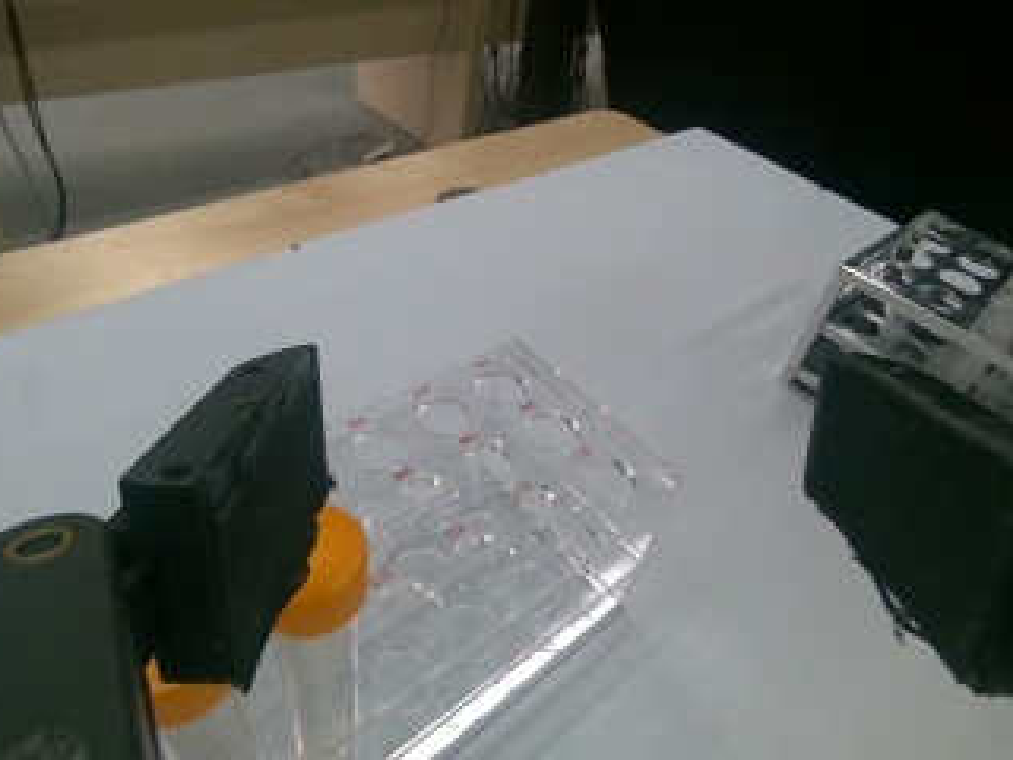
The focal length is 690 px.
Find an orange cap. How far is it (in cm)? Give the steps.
Pixel: (327, 603)
Edge pixels: (309, 638), (355, 523)
Span in pixels = √((355 - 309)² + (638 - 523)²) = 124 px
Actual span ≈ 2.1 cm
Depth = focal length × actual span / span in pixels = 690 × 2.1 / 124 = 11.7 cm
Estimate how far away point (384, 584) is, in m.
0.171
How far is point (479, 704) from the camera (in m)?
0.218
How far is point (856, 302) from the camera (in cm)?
32.4
